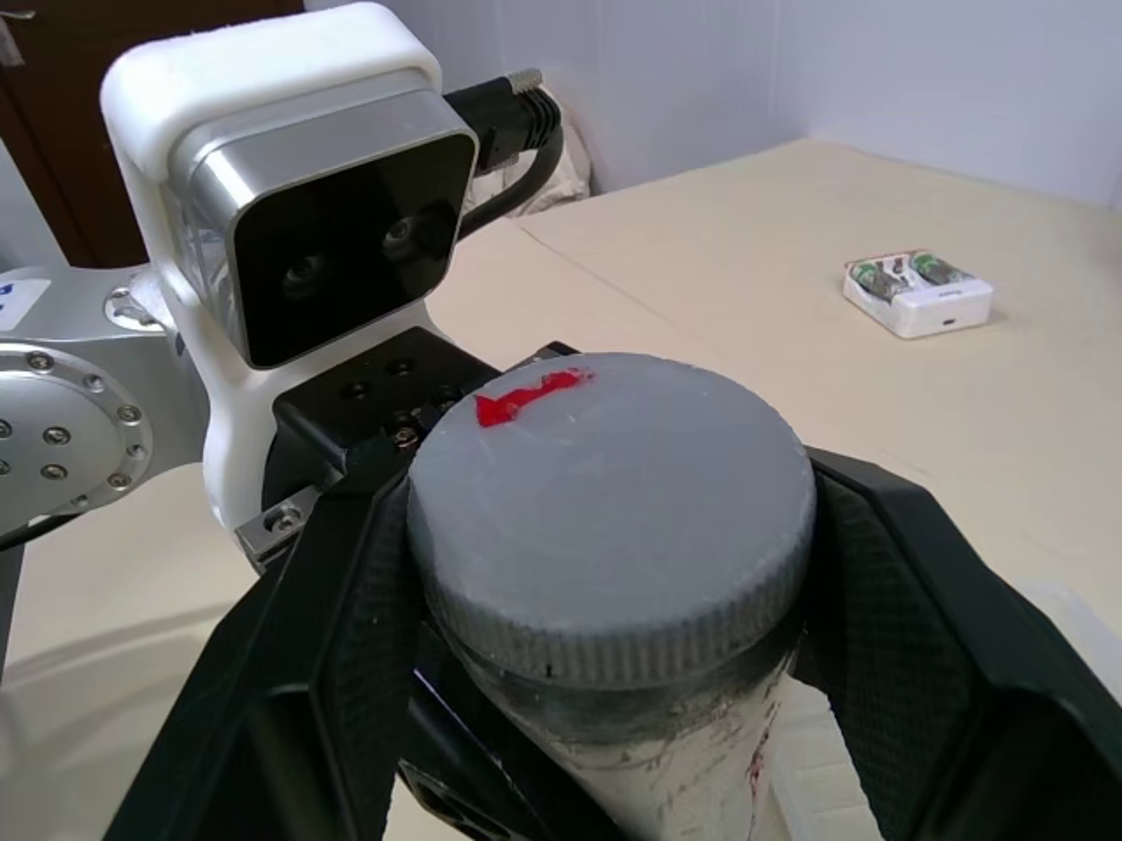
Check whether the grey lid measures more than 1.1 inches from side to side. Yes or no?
yes
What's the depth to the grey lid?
approx. 3.1 inches
